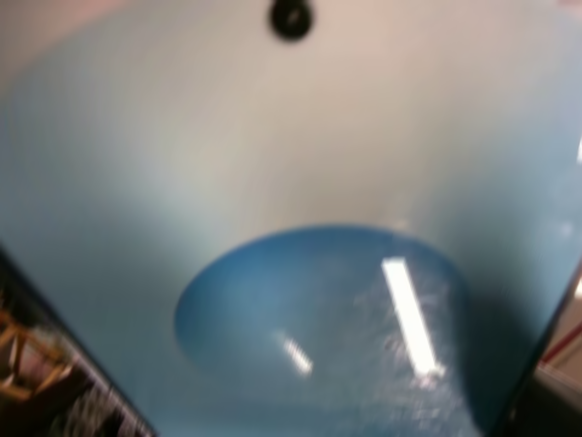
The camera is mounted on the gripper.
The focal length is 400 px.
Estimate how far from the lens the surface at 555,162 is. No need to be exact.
About 65 mm.
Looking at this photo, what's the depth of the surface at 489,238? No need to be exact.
Looks like 70 mm.
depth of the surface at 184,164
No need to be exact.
69 mm, roughly.
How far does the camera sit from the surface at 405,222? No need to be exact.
71 mm.
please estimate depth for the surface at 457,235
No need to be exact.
That's 71 mm.
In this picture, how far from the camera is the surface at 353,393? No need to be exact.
The depth is 83 mm.
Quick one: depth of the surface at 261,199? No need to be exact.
About 71 mm.
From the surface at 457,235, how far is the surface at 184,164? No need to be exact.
My estimate is 51 mm.
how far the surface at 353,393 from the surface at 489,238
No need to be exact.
I get 43 mm.
